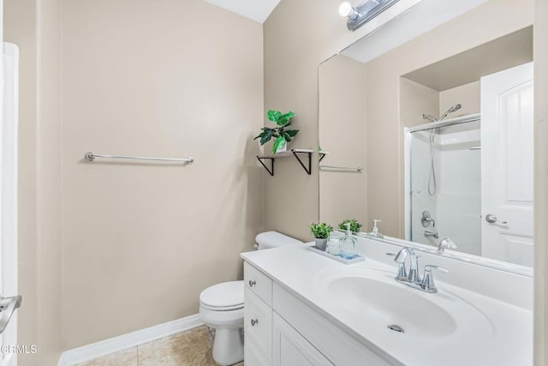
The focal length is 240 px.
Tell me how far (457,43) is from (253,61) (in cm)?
165

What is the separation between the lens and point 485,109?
32.6 inches

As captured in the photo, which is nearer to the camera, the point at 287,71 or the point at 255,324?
the point at 255,324

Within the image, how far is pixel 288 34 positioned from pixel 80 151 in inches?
66.2

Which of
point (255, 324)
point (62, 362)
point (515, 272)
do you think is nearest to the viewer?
point (515, 272)

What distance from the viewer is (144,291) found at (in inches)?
68.6

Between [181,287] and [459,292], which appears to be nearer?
[459,292]

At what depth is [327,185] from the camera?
1.52 metres

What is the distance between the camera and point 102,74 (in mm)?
1606

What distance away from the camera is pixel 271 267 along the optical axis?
1.11 metres

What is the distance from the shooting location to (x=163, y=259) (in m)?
1.80

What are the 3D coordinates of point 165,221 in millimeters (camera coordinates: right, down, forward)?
(-810, 288, 1808)

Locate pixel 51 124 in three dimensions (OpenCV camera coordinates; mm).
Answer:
(-1207, -316, 1312)

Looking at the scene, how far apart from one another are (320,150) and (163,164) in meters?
1.15

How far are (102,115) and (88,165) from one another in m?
0.34

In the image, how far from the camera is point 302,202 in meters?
1.74

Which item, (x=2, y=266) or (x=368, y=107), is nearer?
(x=2, y=266)

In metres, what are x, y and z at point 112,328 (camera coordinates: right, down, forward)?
(-1.09, 0.99, 1.64)

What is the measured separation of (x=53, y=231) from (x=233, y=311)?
1.11 meters

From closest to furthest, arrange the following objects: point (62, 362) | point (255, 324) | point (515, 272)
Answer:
1. point (515, 272)
2. point (255, 324)
3. point (62, 362)

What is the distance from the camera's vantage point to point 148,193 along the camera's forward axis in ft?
5.76

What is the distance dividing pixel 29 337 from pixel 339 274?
138cm

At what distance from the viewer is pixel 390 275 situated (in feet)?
3.36
